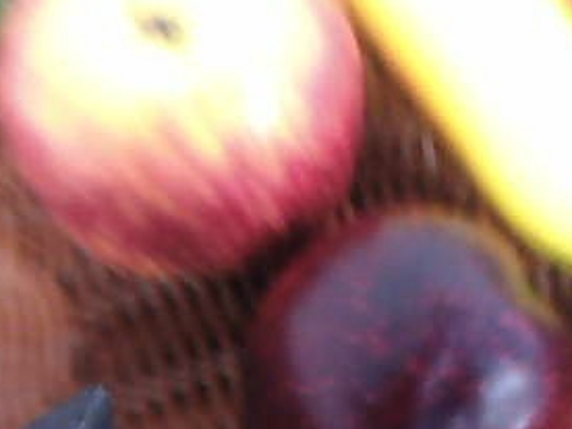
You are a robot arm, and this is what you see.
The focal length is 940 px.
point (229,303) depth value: 219 millimetres
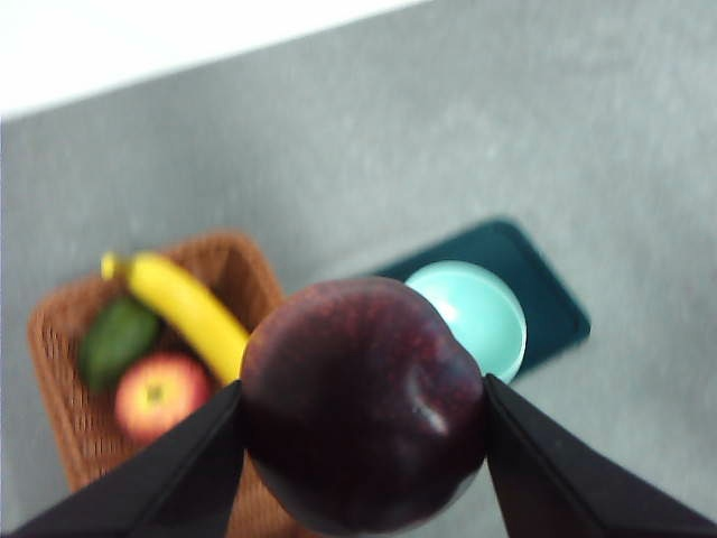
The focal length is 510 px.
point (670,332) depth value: 539 millimetres
